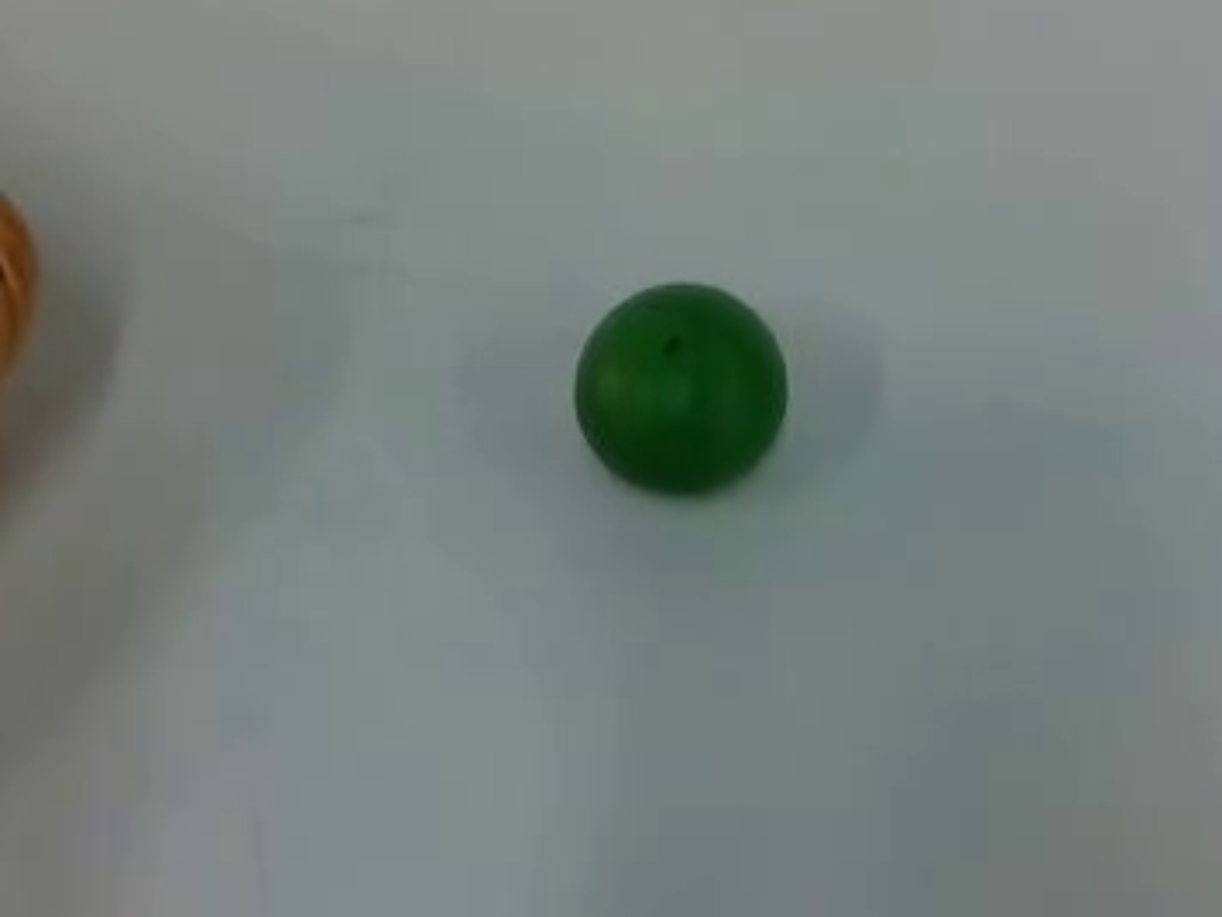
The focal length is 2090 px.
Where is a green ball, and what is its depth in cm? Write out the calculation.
Location: (681, 393)
Edges: (574, 389), (787, 389)
Size in pixels = 787 − 574 = 213 px
Physical size ≈ 4.4 cm
Depth = focal length × physical size / size in pixels = 2090 × 4.4 / 213 = 43.2 cm
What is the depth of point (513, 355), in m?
0.469
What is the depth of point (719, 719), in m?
0.427
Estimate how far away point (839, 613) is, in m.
0.436
